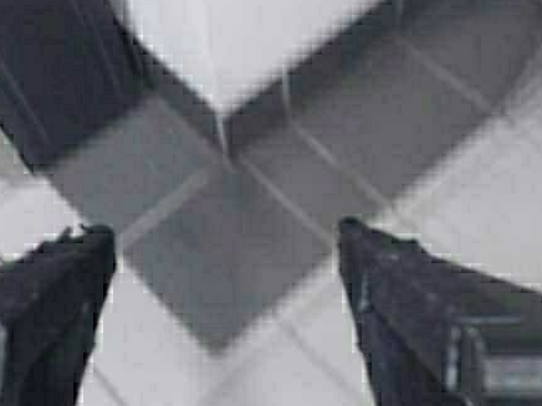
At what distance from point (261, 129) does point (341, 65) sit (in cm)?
19.0

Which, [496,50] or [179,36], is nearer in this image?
[179,36]

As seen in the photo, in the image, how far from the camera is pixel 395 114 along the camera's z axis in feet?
4.898

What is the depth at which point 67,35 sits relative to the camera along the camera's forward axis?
1.252 metres

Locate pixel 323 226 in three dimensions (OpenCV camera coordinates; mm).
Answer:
(92, 41, 1404)

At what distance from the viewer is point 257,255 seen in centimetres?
138.9

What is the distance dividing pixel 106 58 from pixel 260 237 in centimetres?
40.6

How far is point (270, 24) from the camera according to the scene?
1.180 m

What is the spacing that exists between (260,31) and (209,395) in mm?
582

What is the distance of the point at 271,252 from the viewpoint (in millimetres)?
1388

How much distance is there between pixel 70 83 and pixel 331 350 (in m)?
0.622

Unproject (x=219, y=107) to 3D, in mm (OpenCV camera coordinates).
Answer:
(-82, -152, 1272)

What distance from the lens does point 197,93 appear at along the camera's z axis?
1.304 m

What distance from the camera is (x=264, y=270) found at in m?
1.376

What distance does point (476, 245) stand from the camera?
1371mm

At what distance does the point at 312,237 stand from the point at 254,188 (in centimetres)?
14.3

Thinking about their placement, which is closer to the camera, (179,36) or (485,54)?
(179,36)

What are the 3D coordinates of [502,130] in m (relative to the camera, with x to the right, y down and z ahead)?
(0.421, -0.131, 1.461)

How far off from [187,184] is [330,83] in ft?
1.054

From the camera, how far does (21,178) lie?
1.461m
